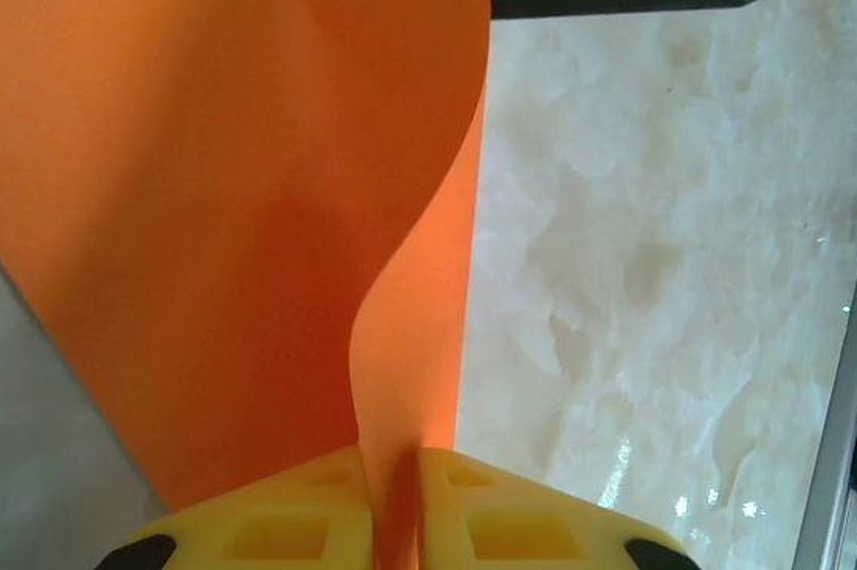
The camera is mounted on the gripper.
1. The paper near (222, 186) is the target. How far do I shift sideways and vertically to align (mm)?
left 28 mm, up 39 mm
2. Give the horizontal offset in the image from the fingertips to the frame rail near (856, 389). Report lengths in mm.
right 213 mm
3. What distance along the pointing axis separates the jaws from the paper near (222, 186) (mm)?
21 mm
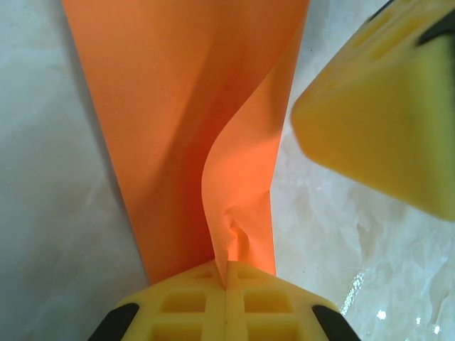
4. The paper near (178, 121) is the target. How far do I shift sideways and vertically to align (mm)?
left 14 mm, up 49 mm
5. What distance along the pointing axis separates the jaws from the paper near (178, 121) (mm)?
13 mm
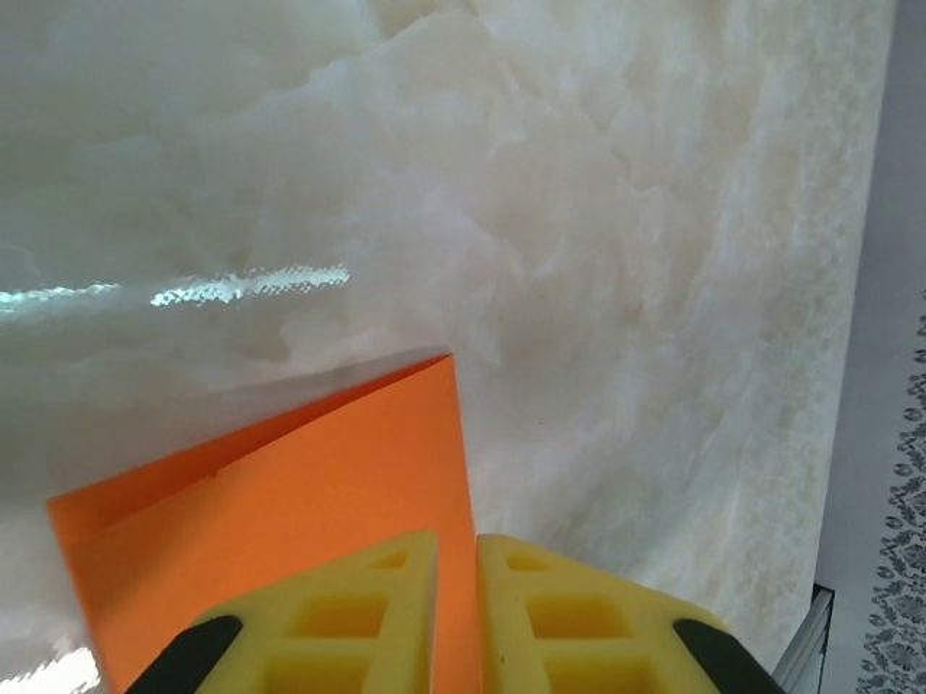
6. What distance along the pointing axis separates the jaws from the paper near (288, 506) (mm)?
28 mm
